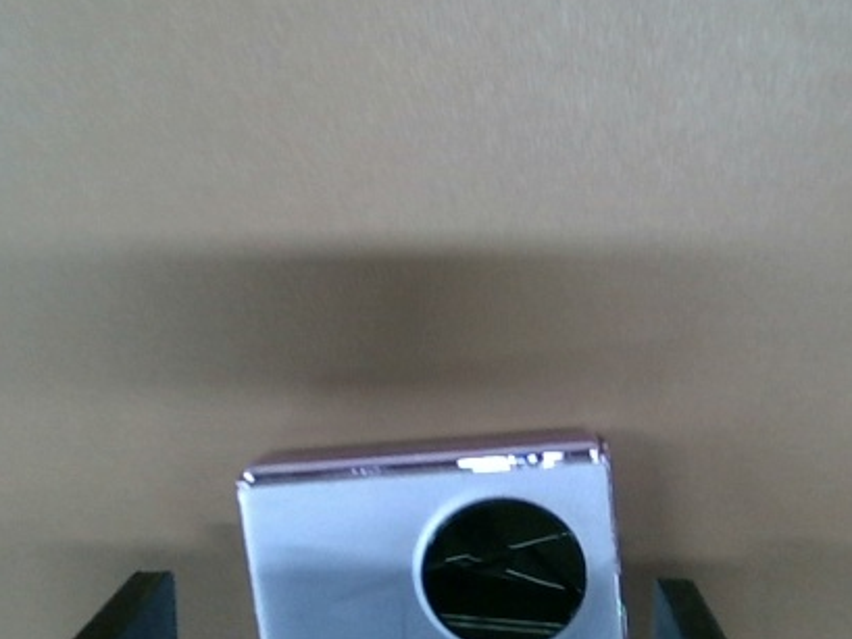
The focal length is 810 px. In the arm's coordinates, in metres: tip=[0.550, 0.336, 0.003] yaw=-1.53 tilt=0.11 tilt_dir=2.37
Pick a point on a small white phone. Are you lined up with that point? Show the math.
Small white phone: pixel (434, 577)
Going straight down, the gripper lands at: (416, 595)
Offset right in the image ≈ 0.004 m
Offset up in the image ≈ 0.008 m
Image right, in the arm's axes = (cos(yaw), sin(yaw)) = (cos(-1.53), sin(-1.53)) = (0.041, -0.999)
Image up, in the arm's axes = (-sin(yaw), cos(yaw)) = (0.999, 0.041)
Move = offset right * image right + offset up * image up = 0.004 * (0.041, -0.999) + 0.008 * (0.999, 0.041) = (0.008, -0.004) m
New position = tip + move = (0.550, 0.336) + (0.008, -0.004) = (0.558, 0.332) m
Distance to move = sqrt(0.008^2 + (-0.004)^2) = 0.009 m
Lined up (within 0.02 m)? 0.009 < 0.02, so yes
